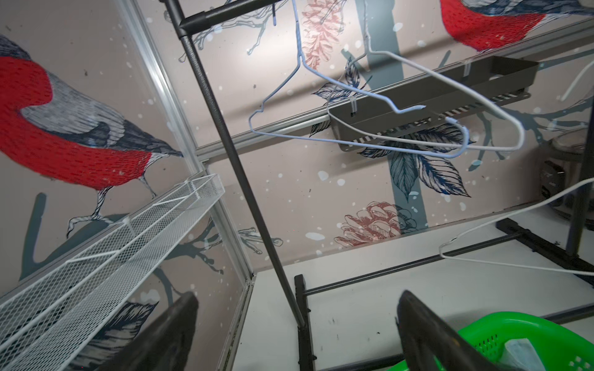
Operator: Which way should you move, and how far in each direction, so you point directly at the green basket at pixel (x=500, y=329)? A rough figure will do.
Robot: 30 cm right and 23 cm down
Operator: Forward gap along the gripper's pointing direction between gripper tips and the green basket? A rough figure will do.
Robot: 12 cm
